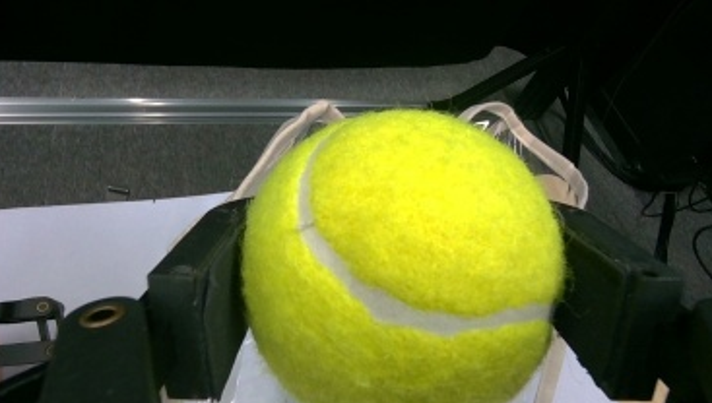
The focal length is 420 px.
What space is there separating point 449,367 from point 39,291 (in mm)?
362

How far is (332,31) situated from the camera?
1.239 meters

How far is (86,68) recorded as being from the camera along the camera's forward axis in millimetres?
1229

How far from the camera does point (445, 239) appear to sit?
67 mm

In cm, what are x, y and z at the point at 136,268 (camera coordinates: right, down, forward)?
(-17.7, 5.4, 34.0)

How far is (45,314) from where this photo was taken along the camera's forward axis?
0.218m

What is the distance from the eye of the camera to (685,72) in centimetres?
119.8

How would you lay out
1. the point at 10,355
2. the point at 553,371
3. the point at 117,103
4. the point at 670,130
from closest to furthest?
the point at 10,355 < the point at 553,371 < the point at 117,103 < the point at 670,130

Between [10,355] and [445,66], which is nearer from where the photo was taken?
[10,355]

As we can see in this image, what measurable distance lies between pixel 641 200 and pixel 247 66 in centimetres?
137.8

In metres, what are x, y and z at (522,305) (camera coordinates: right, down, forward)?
(0.028, 0.017, 0.070)

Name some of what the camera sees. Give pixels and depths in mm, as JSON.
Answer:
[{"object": "tennis ball", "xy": [400, 268], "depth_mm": 66}]

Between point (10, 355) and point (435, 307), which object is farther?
point (10, 355)

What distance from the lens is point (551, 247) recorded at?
3.01 inches

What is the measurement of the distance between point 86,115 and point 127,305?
132.1 centimetres

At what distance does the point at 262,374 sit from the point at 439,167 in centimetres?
29.5

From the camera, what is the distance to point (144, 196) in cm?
107.6

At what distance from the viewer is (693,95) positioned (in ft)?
3.956
